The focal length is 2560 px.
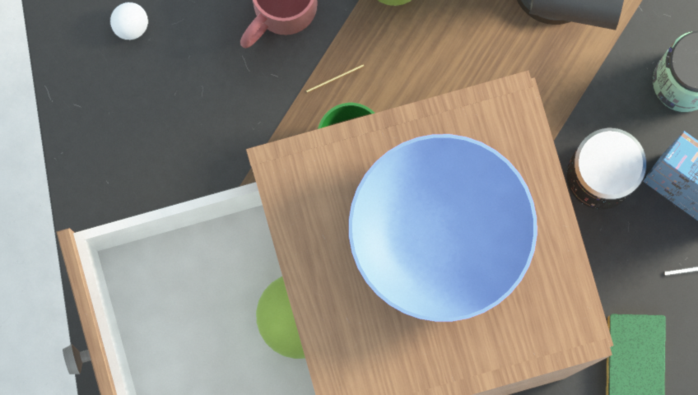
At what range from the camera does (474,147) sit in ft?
7.24

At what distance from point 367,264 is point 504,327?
0.13 m

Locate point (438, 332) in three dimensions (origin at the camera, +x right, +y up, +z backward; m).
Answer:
(0.078, -0.117, -2.221)

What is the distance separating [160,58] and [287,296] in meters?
0.53

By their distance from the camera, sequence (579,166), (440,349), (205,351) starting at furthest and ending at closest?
1. (579,166)
2. (205,351)
3. (440,349)

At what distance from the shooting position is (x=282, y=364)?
93.66 inches

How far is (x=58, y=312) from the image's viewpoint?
11.762 feet

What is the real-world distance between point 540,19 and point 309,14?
0.817ft

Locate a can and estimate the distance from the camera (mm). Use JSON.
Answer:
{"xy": [606, 169], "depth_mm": 2638}

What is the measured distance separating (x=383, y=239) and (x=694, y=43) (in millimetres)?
552

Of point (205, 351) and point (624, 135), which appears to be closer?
point (205, 351)

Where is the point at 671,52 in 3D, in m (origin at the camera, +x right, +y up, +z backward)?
(0.331, 0.149, -2.628)

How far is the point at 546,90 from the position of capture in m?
2.76

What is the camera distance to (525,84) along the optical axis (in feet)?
7.36

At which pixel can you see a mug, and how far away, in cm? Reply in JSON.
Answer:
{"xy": [279, 18], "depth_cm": 268.3}

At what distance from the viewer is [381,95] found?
2.76m

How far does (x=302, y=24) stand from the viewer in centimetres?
273.4

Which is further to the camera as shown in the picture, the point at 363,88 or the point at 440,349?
the point at 363,88

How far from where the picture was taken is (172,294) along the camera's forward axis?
2386mm
